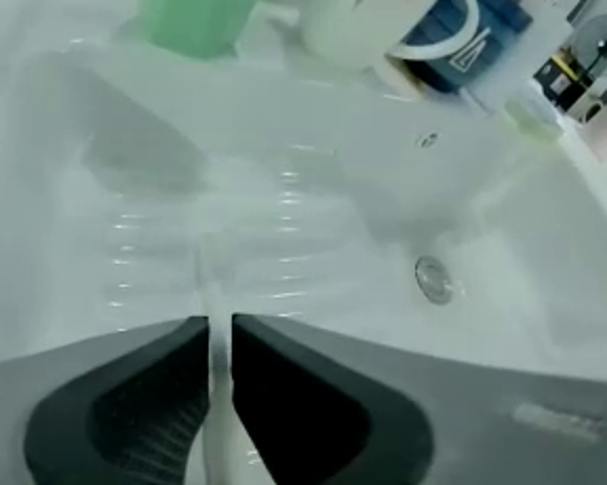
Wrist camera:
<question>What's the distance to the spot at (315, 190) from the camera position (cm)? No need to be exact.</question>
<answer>Around 20 cm</answer>
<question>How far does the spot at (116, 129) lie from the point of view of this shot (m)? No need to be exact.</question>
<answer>Around 0.13 m</answer>
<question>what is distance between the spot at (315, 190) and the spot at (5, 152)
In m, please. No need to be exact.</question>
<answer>Around 0.16 m</answer>
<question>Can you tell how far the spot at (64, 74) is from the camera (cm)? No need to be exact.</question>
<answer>Around 9 cm</answer>
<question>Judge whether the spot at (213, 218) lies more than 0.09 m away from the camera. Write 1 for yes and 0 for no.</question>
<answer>1</answer>
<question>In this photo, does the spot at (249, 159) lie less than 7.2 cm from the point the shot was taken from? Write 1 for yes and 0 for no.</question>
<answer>0</answer>
